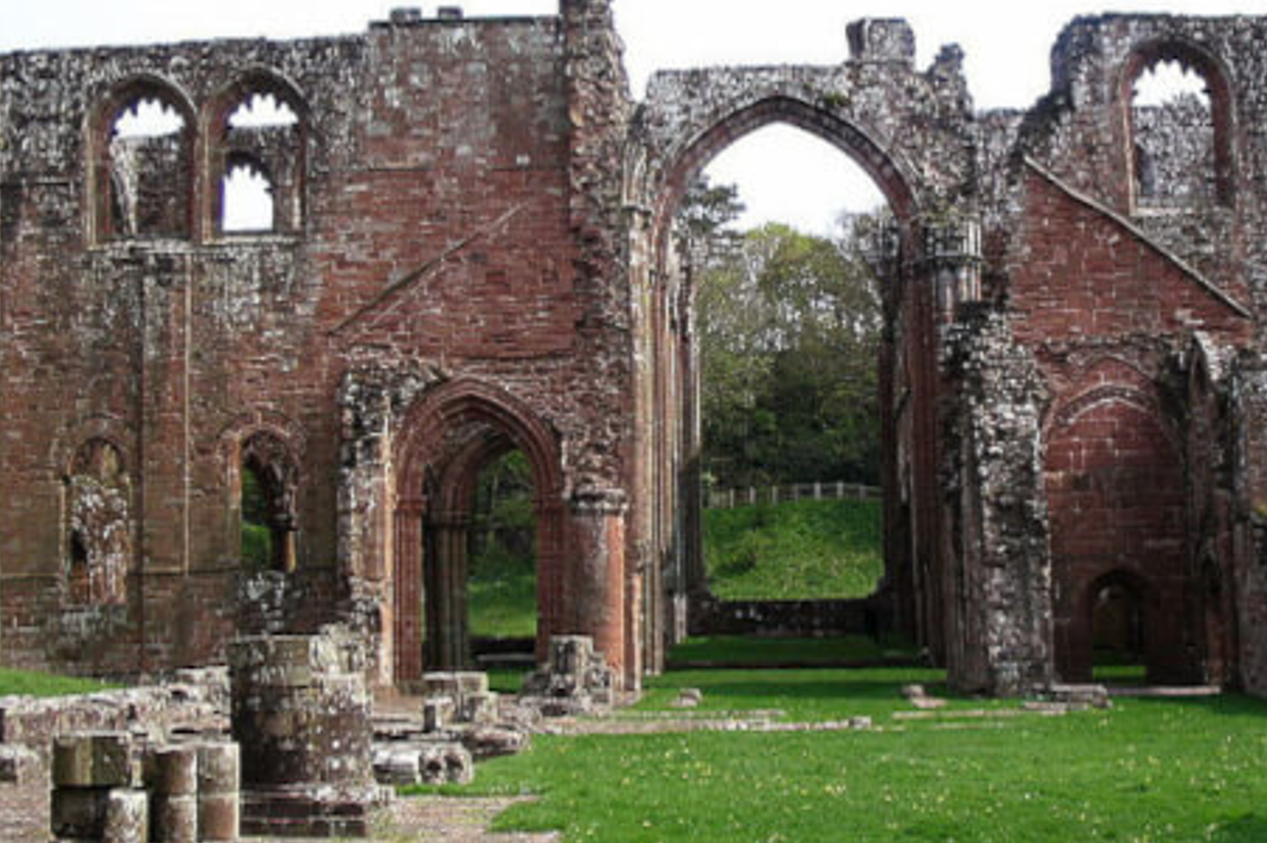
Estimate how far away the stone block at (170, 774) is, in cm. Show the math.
Endpoints: (143, 771), (198, 771)
Actual span ≈ 26.6 cm
Span in pixels = 198 - 143 = 55 px
Focal length ≈ 1880 px
Distance from the camera = focal length · actual span / span in pixels = 1880 · 26.6 / 55 = 909.2 cm
